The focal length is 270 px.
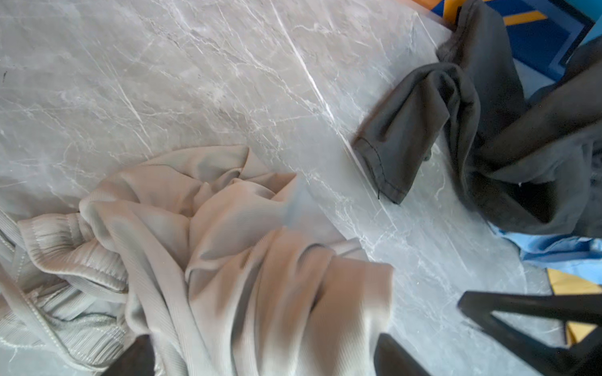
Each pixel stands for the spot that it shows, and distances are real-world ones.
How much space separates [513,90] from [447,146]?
0.522 feet

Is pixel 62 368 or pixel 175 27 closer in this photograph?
pixel 62 368

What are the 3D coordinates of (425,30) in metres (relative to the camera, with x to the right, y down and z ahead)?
(0.187, -0.226, 0.450)

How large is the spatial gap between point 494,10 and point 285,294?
1.768ft

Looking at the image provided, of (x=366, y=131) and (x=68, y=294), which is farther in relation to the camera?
(x=366, y=131)

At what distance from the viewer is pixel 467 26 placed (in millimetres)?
444

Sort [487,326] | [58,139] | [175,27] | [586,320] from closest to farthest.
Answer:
[586,320] → [487,326] → [58,139] → [175,27]

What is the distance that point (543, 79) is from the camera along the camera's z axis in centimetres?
57.5

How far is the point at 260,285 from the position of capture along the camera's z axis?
135 mm

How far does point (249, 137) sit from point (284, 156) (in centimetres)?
4.3

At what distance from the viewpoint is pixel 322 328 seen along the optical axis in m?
0.118

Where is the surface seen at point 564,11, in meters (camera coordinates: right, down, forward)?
(0.408, -0.258, 0.490)

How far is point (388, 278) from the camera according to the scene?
12.3 centimetres

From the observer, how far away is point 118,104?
23.4cm

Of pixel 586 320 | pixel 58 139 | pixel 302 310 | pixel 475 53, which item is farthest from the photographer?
pixel 475 53

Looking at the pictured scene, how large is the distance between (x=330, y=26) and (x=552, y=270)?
0.471m

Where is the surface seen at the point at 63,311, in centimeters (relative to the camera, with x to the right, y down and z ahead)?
(-15.6, 7.6, 15.5)

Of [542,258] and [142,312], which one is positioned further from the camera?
[542,258]

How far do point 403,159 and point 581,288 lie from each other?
1.182ft

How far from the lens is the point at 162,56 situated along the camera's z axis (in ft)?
0.855

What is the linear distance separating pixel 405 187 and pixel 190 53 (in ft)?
0.930

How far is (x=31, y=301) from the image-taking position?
145mm

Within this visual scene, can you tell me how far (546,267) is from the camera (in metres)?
0.461
